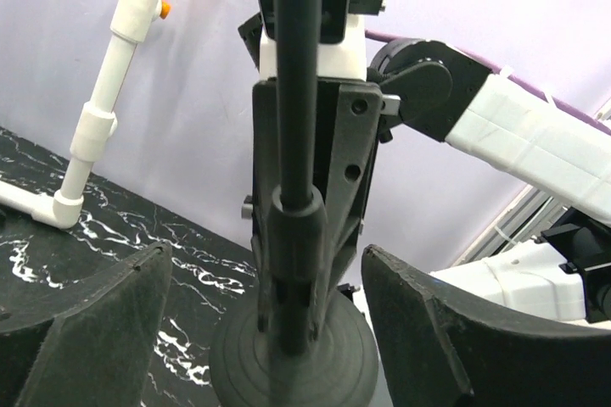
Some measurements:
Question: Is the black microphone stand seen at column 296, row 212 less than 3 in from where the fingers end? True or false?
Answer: true

